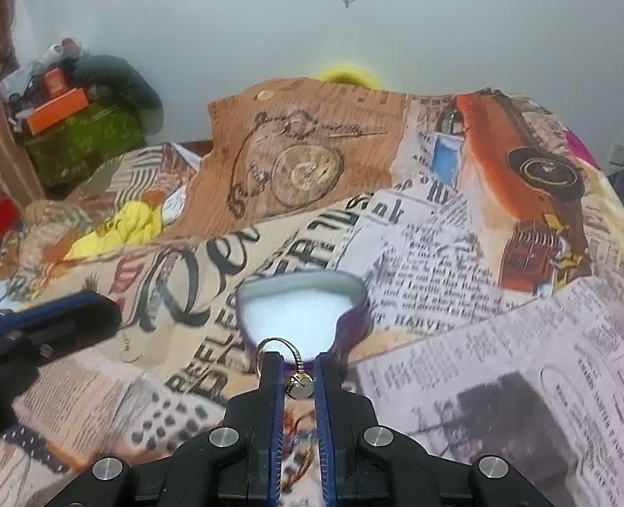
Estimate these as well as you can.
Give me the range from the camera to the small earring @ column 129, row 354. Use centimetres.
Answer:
Depth: 29.2 centimeters.
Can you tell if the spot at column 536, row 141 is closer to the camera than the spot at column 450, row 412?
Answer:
No.
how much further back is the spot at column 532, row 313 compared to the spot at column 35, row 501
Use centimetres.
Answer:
Close to 10.4 centimeters.
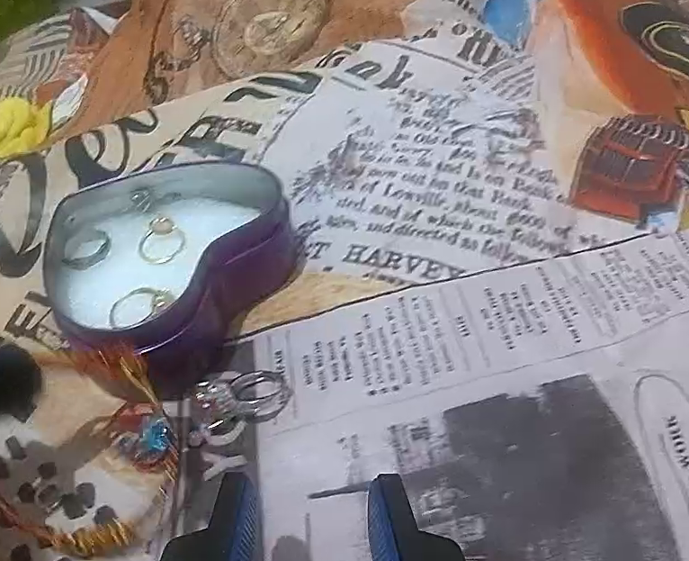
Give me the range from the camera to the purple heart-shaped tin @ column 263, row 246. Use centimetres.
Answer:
Depth: 20.3 centimeters.
